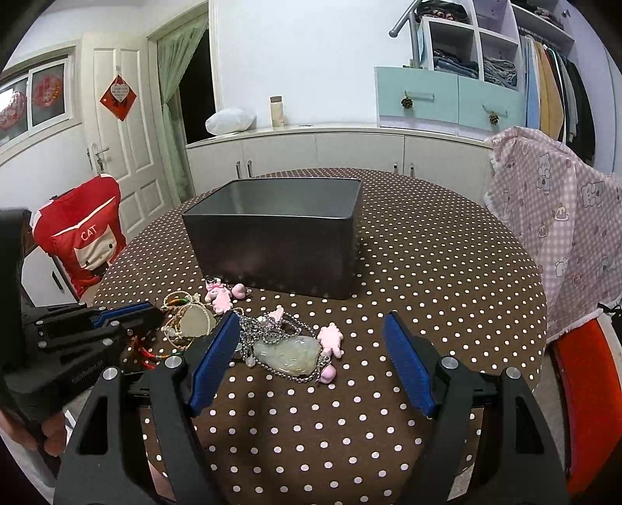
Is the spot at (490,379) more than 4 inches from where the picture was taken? No.
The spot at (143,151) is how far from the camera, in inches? 61.3 inches.
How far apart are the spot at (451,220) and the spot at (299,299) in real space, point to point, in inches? 9.0 inches.
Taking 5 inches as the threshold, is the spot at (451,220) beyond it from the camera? Yes.
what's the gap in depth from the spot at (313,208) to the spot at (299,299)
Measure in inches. 1.0 inches.
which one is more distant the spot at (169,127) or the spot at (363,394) The spot at (169,127).
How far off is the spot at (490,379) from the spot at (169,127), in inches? 101.3 inches.
